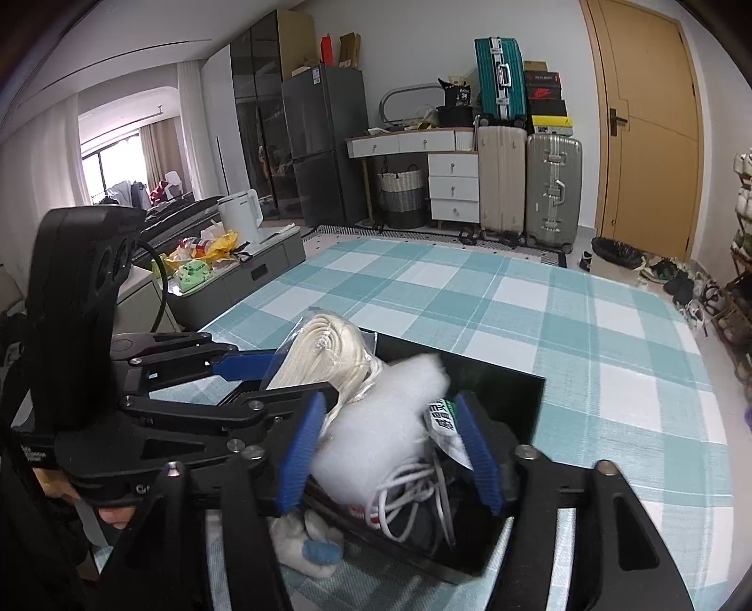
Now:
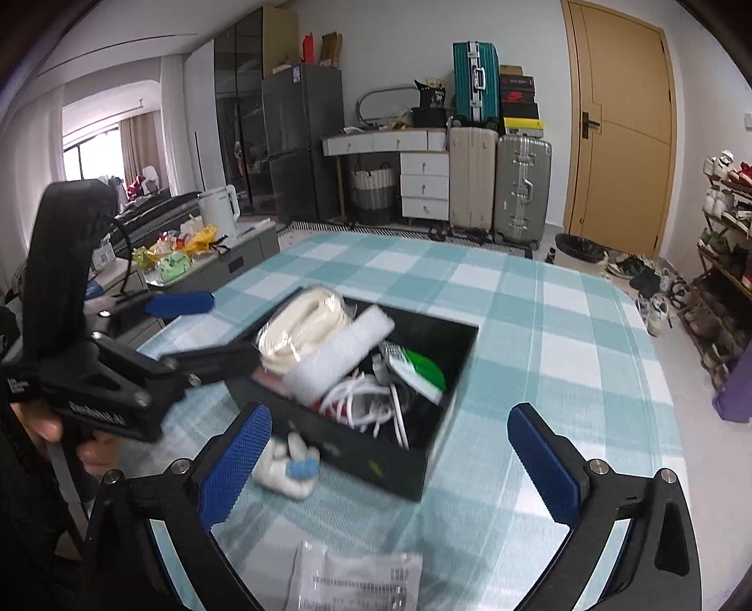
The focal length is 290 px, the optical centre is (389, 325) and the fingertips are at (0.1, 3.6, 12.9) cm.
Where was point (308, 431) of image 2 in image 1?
[329, 513]
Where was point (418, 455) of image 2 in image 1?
[472, 573]
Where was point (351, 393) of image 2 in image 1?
[388, 486]
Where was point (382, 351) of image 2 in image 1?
[425, 413]
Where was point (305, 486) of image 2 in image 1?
[326, 568]
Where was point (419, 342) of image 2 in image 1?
[469, 389]
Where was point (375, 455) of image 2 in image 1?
[414, 557]
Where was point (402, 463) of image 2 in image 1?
[447, 568]
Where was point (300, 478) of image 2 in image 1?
[320, 562]
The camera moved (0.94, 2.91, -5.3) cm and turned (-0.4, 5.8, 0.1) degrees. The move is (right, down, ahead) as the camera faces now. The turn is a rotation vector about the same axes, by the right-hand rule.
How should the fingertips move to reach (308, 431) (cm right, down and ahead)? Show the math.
In image 1: (329, 513)
Lens distortion: too large to triangulate
Depth ~ 17.3 cm
Right of the camera ~ -5.3 cm
Down from the camera ~ 6.8 cm
From the fingertips = (right, down, depth) - fingertips = (-5.3, 6.8, 17.3) - (0.1, 3.6, 12.9) = (-5.4, 3.2, 4.4) cm
Between the fingers? no
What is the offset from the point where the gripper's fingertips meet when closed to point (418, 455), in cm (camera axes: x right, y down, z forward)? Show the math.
In image 1: (472, 573)
Lens distortion: too large to triangulate
Depth ~ 13.2 cm
Right of the camera ~ 1.4 cm
Down from the camera ~ 6.4 cm
From the fingertips = (right, down, depth) - fingertips = (1.4, 6.4, 13.2) - (0.1, 3.6, 12.9) = (1.3, 2.8, 0.3) cm
Between the fingers? no
